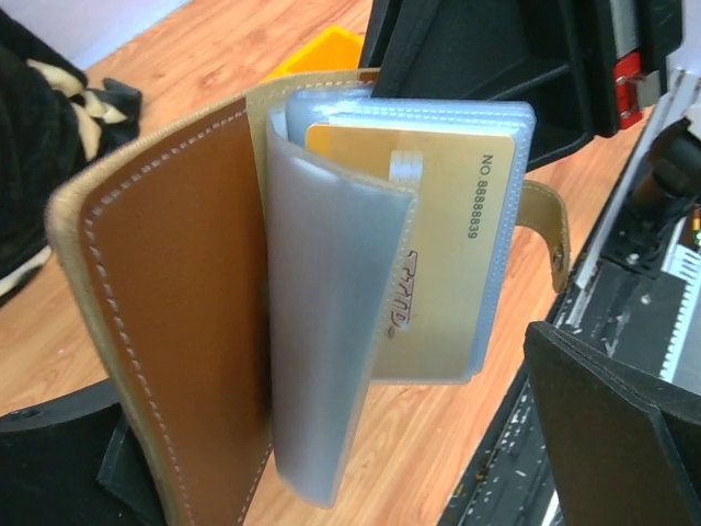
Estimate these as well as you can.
Q1. Out of the spot at pixel (96,357) and the spot at pixel (597,114), which one is the farther away?
A1. The spot at pixel (96,357) is the more distant one.

Q2. At what distance from the camera does the spot at pixel (147,253) appear?
A2. That's 76 mm.

Q3. Distance from camera to the spot at pixel (542,123): does it exceed 60 mm?
A3. Yes

Q4. Find which of the spot at pixel (663,500) and the spot at pixel (595,448) lies farther from the camera.
A4. That's the spot at pixel (595,448).

Q5. From the camera's point of view, is the spot at pixel (638,153) more than 290 mm away?
A5. Yes

